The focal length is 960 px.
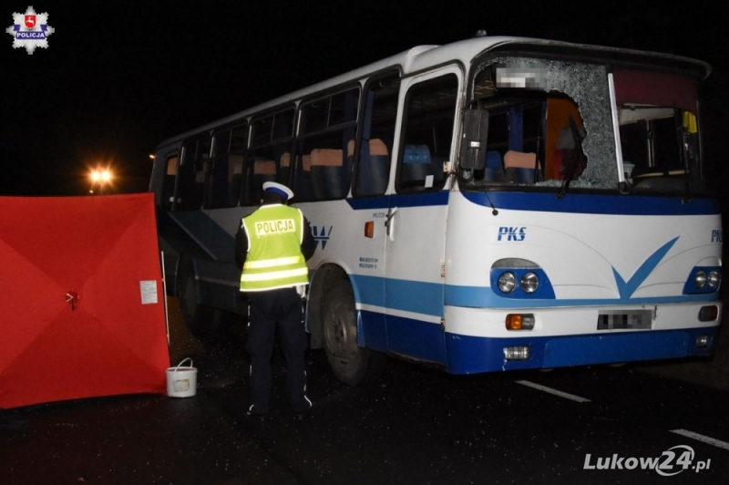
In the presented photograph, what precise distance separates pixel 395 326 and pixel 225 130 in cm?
550

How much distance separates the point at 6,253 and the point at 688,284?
5.58 metres

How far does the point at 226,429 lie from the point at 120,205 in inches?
94.4

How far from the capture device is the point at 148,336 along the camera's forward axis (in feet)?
28.3

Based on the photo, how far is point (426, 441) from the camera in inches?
275

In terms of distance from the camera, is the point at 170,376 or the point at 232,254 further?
the point at 232,254

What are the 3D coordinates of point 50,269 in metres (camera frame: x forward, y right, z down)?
(8.20, -2.69, 0.23)

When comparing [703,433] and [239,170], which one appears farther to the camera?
[239,170]

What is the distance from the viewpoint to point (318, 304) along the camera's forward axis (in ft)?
30.3

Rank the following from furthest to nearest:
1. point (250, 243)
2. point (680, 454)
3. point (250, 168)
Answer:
1. point (250, 168)
2. point (250, 243)
3. point (680, 454)

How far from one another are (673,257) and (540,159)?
1314mm

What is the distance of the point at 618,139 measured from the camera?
23.6 ft

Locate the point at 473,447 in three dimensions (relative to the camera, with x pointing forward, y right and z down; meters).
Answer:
(6.77, 0.77, 1.45)

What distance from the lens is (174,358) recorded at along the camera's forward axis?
1132 cm

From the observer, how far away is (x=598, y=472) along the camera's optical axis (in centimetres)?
599

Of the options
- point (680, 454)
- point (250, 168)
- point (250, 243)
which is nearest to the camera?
point (680, 454)

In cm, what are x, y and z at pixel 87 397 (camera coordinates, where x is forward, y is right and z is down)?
(832, -241, 134)

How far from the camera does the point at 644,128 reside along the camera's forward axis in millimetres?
7555

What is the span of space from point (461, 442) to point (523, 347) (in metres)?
0.82

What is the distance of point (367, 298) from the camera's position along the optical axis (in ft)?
27.1

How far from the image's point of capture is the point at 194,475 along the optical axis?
6.12 m

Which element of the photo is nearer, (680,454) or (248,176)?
(680,454)

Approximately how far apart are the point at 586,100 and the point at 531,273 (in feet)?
4.52
